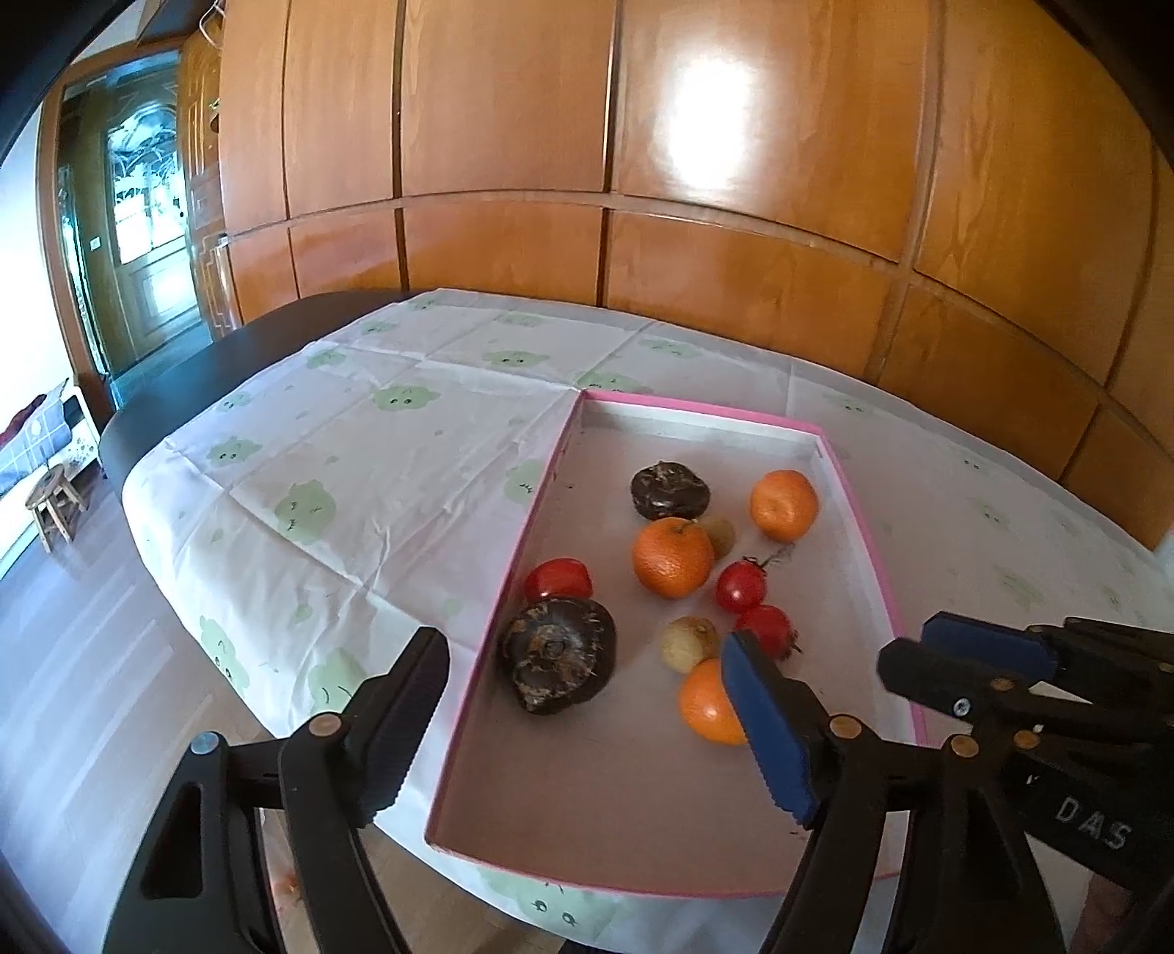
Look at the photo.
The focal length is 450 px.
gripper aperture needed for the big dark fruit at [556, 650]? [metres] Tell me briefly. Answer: roughly 0.046 m
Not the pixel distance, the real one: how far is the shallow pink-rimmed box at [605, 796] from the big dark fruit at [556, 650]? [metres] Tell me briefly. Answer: 0.062 m
